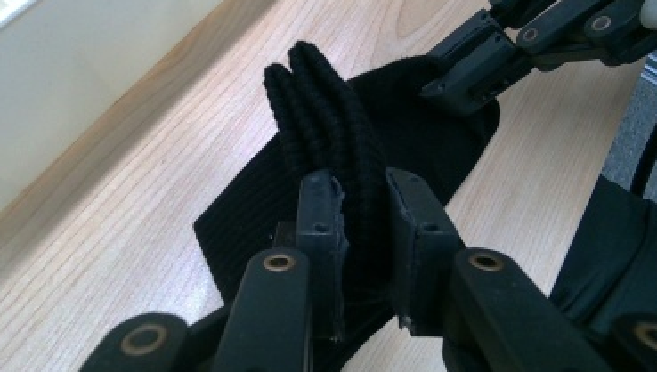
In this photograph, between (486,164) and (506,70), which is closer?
(506,70)

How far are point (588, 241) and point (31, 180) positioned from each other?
329mm

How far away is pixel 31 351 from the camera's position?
15.6 cm

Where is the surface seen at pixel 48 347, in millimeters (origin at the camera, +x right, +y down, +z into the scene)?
(-115, 67, 157)

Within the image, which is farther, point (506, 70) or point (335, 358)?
point (506, 70)

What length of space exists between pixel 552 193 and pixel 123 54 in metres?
0.222

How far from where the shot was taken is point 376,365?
0.169 meters

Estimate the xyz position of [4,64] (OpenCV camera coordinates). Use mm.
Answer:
(-107, -40, 124)

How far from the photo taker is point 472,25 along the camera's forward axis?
0.536ft

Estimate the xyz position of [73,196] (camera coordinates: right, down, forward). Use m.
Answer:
(-0.119, 0.005, 0.176)

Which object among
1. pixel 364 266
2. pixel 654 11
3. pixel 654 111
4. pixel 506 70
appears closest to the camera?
pixel 364 266

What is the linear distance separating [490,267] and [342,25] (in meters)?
0.189

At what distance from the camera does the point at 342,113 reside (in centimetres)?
10.2

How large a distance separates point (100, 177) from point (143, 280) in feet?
0.178

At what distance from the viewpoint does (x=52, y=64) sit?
0.140 meters

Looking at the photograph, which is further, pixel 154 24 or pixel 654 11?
pixel 154 24

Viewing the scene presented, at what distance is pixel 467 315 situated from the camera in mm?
66

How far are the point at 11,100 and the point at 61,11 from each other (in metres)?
0.037

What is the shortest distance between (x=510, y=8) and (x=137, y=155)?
181mm

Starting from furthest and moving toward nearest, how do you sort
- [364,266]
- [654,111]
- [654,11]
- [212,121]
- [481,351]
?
[654,111]
[212,121]
[654,11]
[364,266]
[481,351]

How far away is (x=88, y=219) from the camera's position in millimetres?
174

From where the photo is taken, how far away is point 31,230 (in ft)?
0.558

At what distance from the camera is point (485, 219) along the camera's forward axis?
0.641 ft
